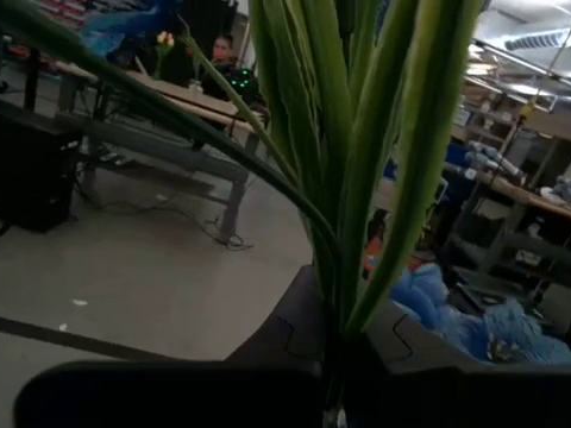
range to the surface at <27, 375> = 1.309 meters
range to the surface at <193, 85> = 2.623 meters
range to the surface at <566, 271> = 3.259 meters
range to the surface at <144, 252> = 2.235 meters
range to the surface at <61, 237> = 2.090 meters
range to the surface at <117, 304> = 1.770 meters
